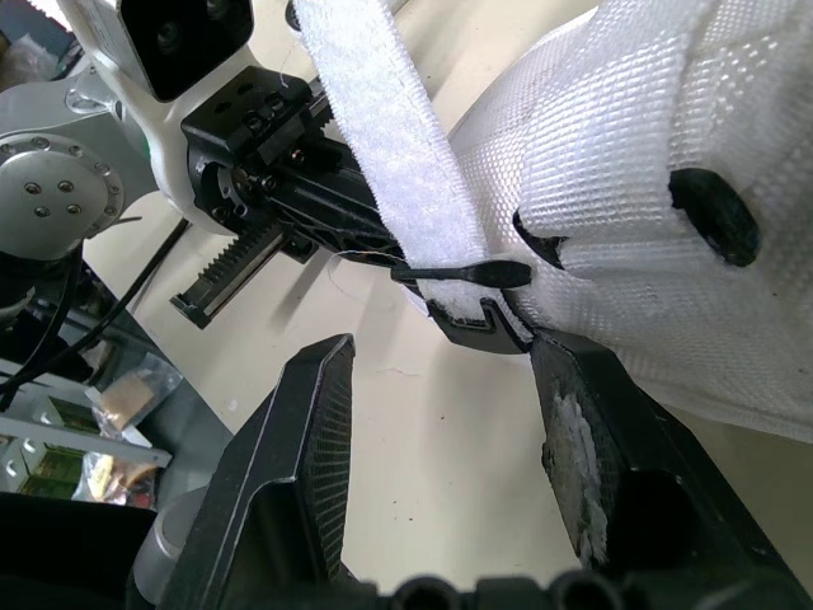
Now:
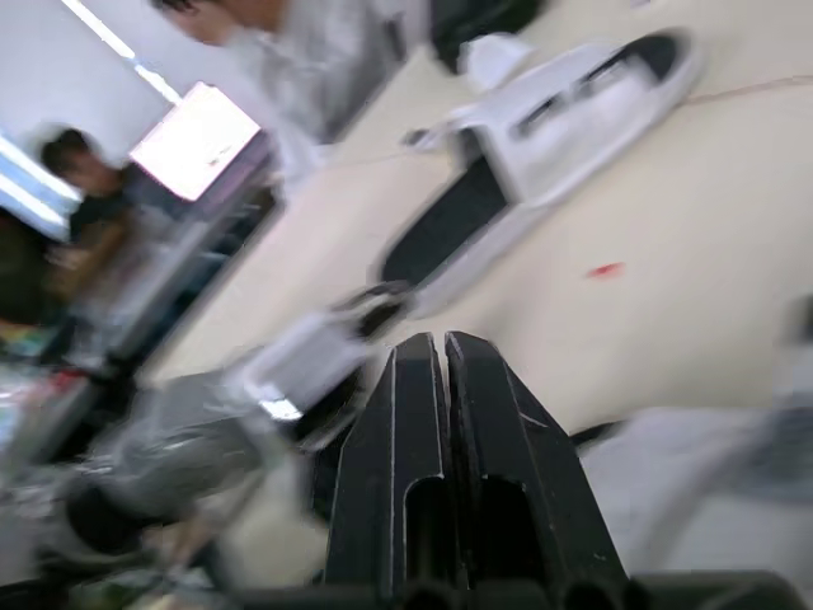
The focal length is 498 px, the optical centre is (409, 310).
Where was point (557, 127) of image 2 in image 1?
out of view
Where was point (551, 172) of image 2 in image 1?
out of view
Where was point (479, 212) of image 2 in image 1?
out of view
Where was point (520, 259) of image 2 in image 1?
out of view
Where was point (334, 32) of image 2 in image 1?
out of view
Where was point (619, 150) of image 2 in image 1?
out of view
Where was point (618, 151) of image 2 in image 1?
out of view
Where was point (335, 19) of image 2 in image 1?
out of view
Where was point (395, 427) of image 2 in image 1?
on the gripper
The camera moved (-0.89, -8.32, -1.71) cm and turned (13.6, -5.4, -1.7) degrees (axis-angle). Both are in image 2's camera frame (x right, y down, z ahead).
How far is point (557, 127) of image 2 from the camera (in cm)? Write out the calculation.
In image 1: out of view, so can't triangulate
Depth by eye ≈ 30.2 cm
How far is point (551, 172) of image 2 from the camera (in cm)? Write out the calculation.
In image 1: out of view, so can't triangulate
Depth by eye ≈ 30.8 cm
